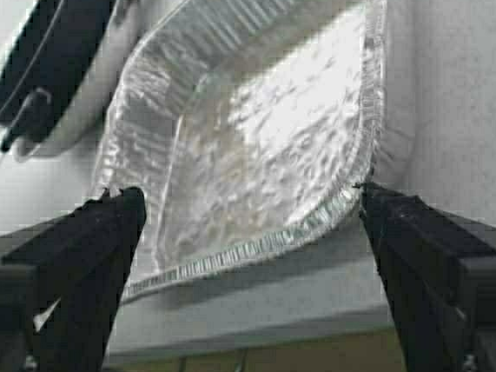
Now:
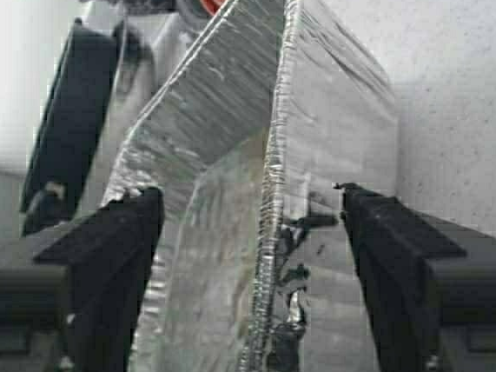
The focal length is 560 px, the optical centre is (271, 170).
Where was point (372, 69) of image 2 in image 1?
out of view
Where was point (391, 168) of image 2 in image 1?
out of view
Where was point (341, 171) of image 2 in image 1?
out of view
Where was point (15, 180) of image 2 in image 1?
out of view
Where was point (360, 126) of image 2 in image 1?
out of view
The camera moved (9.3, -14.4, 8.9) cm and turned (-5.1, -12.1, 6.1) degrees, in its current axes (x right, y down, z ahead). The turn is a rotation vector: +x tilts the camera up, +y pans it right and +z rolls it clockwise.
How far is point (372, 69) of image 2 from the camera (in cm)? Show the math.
In image 1: out of view, so can't triangulate
Depth by eye ≈ 21.5 cm
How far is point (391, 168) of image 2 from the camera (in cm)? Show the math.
In image 1: out of view, so can't triangulate
Depth by eye ≈ 21.0 cm
